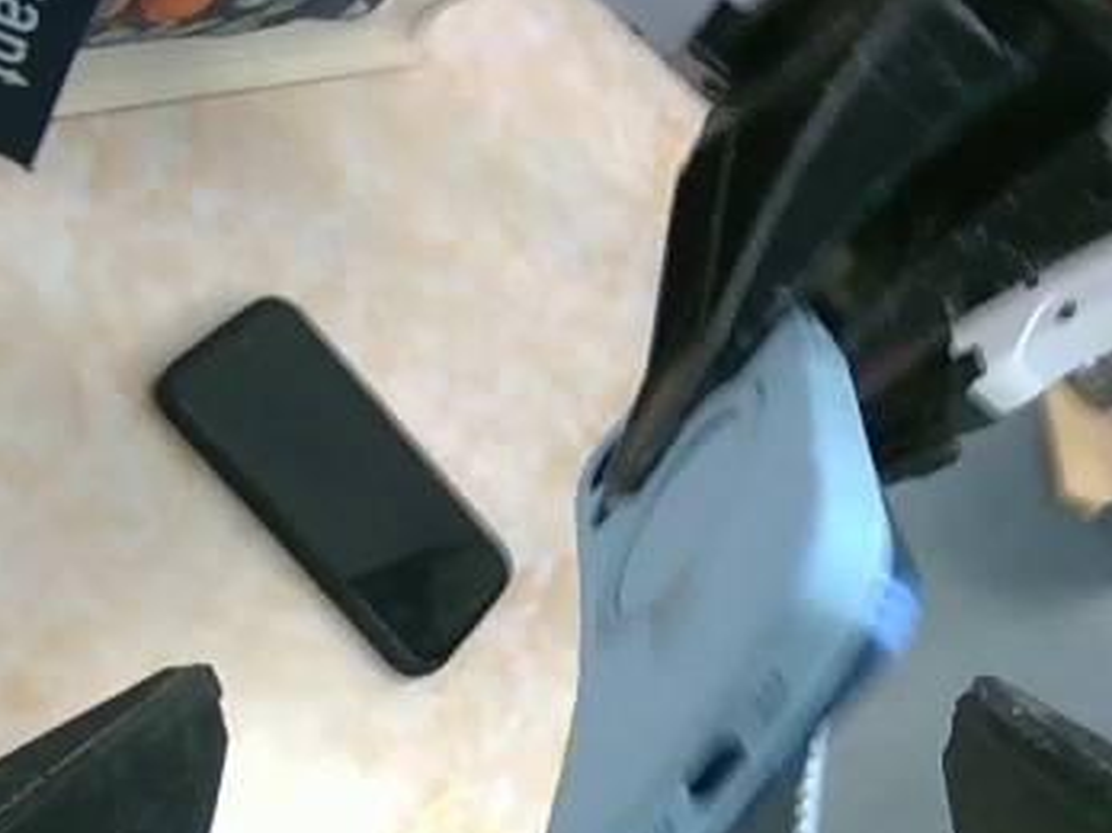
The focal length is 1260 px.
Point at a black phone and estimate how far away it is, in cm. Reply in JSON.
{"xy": [264, 395], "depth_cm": 47.1}
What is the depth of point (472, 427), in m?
0.550
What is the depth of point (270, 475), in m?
0.462
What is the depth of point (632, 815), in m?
0.178
